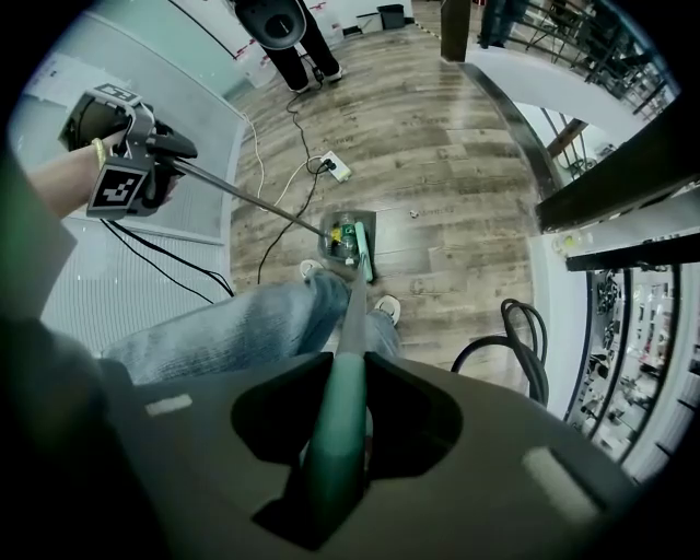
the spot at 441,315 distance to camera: 67 centimetres.
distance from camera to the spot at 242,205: 107 centimetres.
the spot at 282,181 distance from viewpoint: 95 centimetres.
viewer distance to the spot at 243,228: 105 centimetres.
